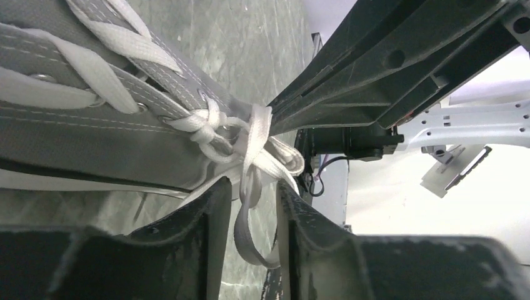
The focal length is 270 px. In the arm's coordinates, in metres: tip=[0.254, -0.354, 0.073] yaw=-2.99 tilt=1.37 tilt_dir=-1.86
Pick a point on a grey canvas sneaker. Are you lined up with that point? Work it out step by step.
Grey canvas sneaker: pixel (120, 119)
Going straight down, the gripper lands at: (196, 185)
Offset right in the picture: about -0.065 m
Offset up in the picture: about 0.021 m
Picture right, in the arm's axes = (cos(yaw), sin(yaw)) = (cos(-2.99), sin(-2.99)) = (-0.989, -0.151)
Picture up, in the arm's axes = (-sin(yaw), cos(yaw)) = (0.151, -0.989)
Move = offset right * picture right + offset up * picture up = -0.065 * (-0.989, -0.151) + 0.021 * (0.151, -0.989) = (0.067, -0.011) m
Goal = tip + move = (0.254, -0.354) + (0.067, -0.011) = (0.321, -0.365) m
Distance to move = sqrt(0.067^2 + (-0.011)^2) = 0.068 m
Lined up (within 0.02 m)? 0.068 >= 0.02, so no
